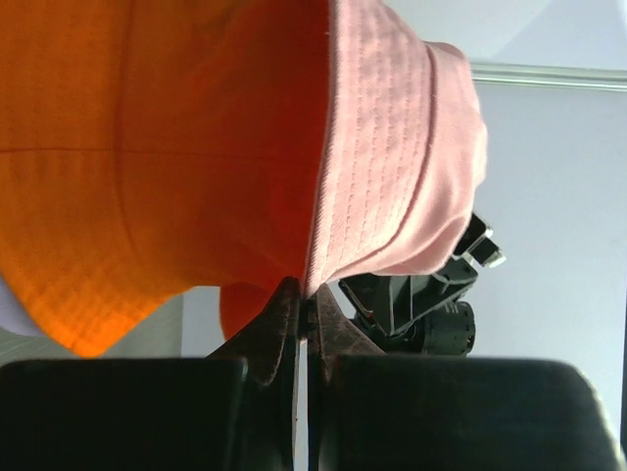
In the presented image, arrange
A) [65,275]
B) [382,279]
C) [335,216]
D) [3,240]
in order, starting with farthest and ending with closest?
[382,279], [65,275], [3,240], [335,216]

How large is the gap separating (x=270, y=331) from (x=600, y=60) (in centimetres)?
94.8

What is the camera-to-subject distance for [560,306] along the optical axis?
2.891 feet

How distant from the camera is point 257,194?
0.548ft

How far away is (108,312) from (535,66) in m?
0.91

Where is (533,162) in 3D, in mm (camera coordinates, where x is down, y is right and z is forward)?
(-149, 450, 870)

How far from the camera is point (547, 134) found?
0.87m

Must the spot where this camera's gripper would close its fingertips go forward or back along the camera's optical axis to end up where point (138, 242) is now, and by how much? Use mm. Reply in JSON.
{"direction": "forward", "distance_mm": 22}

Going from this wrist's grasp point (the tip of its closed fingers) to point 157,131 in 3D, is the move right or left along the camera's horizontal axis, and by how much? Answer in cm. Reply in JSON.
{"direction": "left", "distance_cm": 5.2}

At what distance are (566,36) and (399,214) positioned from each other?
0.78 meters

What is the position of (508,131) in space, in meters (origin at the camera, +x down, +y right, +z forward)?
(-0.210, 0.399, 0.867)

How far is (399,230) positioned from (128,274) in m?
0.12

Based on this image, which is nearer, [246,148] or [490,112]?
[246,148]

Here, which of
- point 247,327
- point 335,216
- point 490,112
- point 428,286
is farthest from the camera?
point 490,112

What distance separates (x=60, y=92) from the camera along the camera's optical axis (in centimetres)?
13.7

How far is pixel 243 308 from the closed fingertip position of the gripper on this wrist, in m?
0.04

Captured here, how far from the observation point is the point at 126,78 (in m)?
0.14

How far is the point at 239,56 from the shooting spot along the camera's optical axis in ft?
0.49

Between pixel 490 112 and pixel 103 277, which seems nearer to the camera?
pixel 103 277

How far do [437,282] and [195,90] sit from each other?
265mm

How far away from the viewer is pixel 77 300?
0.587ft

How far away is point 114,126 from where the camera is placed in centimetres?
14.8

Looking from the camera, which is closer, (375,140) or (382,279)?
(375,140)

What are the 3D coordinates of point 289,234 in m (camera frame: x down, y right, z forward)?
(-0.001, -0.009, 0.165)

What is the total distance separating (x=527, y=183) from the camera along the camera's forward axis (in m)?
0.87

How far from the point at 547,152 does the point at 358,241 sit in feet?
2.90

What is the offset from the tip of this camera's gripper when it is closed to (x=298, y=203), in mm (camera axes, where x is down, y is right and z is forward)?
(-31, -1, 14)
